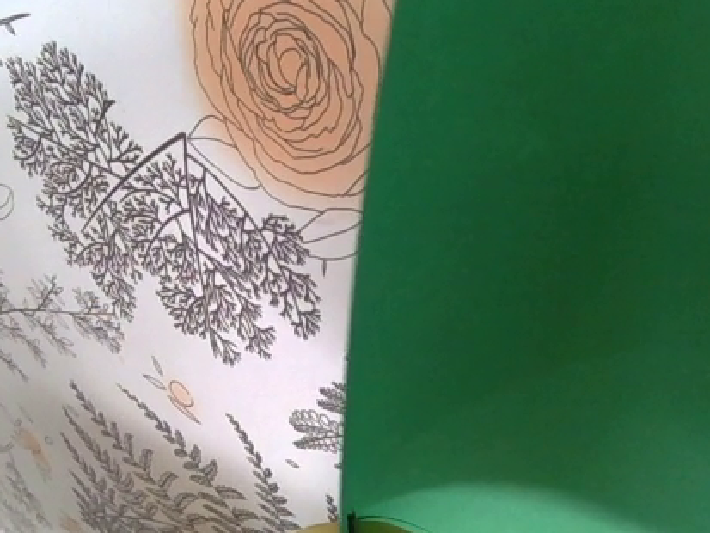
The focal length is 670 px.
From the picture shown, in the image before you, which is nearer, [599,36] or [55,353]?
[599,36]

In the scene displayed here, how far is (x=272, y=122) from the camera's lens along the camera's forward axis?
0.325ft

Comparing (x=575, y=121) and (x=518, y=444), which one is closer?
(x=575, y=121)

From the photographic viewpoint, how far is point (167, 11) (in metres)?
0.101

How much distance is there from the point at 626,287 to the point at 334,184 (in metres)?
0.042

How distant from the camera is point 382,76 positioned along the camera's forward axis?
0.084 meters

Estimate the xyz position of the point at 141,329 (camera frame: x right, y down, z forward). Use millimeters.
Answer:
(-49, 14, 152)

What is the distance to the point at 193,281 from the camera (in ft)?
0.428

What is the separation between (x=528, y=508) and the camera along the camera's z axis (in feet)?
0.318

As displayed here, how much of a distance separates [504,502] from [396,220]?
0.045 metres

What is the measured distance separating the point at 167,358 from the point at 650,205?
0.367 ft

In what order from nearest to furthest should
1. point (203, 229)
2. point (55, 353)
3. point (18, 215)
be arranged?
1. point (203, 229)
2. point (18, 215)
3. point (55, 353)

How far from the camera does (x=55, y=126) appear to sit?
134 mm

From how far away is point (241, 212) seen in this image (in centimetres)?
11.3

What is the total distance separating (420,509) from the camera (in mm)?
103

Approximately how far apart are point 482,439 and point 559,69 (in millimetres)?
52

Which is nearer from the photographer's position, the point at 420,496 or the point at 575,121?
the point at 575,121

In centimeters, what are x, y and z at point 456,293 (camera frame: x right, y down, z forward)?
(1.3, 0.4, 8.7)

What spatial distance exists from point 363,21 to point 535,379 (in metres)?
0.050

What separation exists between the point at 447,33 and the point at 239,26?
0.108ft

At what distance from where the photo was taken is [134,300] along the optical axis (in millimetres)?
148

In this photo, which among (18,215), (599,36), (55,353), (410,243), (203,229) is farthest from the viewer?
(55,353)

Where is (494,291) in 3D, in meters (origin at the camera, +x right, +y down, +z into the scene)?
(0.017, 0.003, 0.085)
